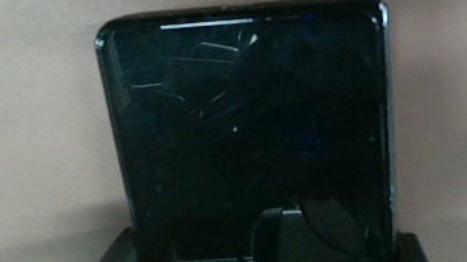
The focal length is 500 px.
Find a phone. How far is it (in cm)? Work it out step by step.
Pixel: (250, 111)
Edge pixels: (128, 196), (392, 185)
Size in the image = √((392 − 128)² + (196 − 185)²) = 264 px
Physical size ≈ 6.7 cm
Depth = focal length × physical size / size in the image = 500 × 6.7 / 264 = 12.7 cm
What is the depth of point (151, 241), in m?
0.130
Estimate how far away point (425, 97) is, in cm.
13.6
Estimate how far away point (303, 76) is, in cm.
11.8
